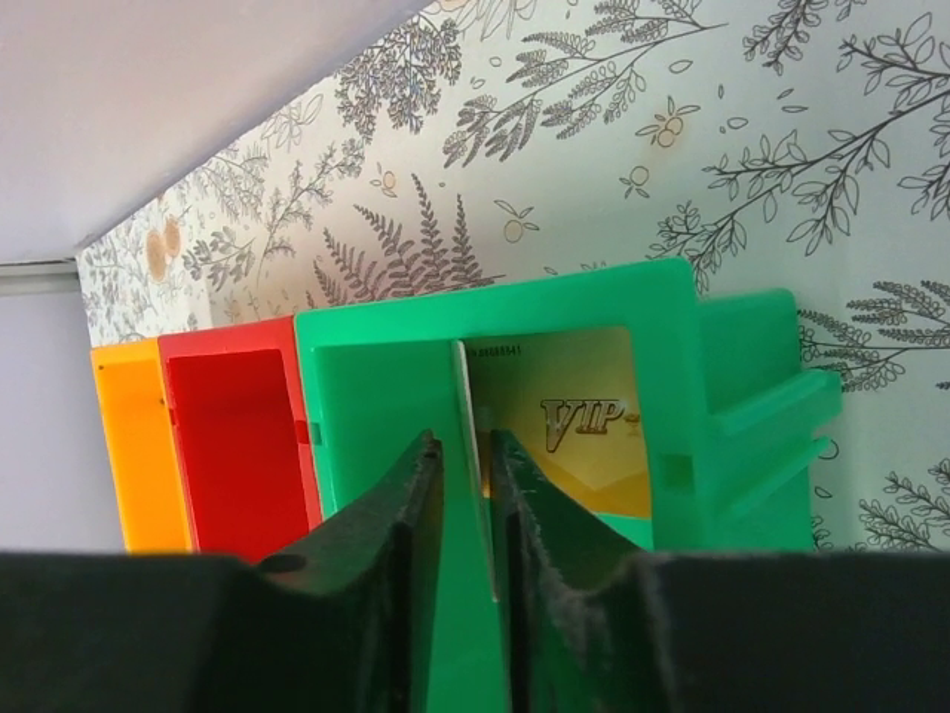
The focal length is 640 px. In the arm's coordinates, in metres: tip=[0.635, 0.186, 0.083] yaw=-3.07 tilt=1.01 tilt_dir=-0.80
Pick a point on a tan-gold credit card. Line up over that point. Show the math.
Tan-gold credit card: at (552, 379)
Going straight down, the gripper lands at: (604, 403)
Offset right in the picture ≈ -0.019 m
Offset up in the picture ≈ 0.004 m
Picture right, in the arm's axes = (cos(yaw), sin(yaw)) = (cos(-3.07), sin(-3.07)) = (-0.997, -0.072)
Picture up, in the arm's axes = (-sin(yaw), cos(yaw)) = (0.072, -0.997)
Move = offset right * picture right + offset up * picture up = -0.019 * (-0.997, -0.072) + 0.004 * (0.072, -0.997) = (0.019, -0.003) m
Goal = tip + move = (0.635, 0.186) + (0.019, -0.003) = (0.654, 0.183) m
Distance to move = sqrt(0.019^2 + (-0.003)^2) = 0.019 m
Already lined up (within 0.02 m)? 0.019 < 0.02, so yes
